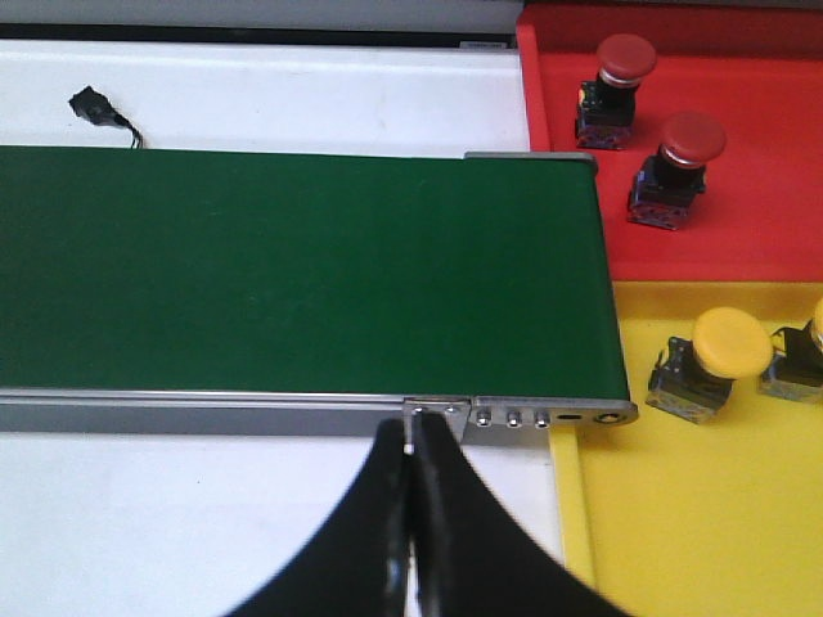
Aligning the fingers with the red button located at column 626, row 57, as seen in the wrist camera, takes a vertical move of 2.8 inches up.
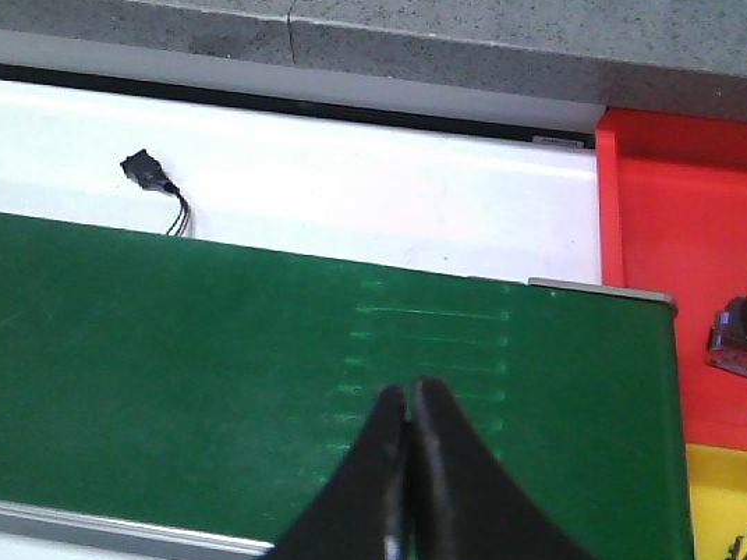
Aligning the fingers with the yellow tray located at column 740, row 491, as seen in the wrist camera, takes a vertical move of 7.0 inches down.
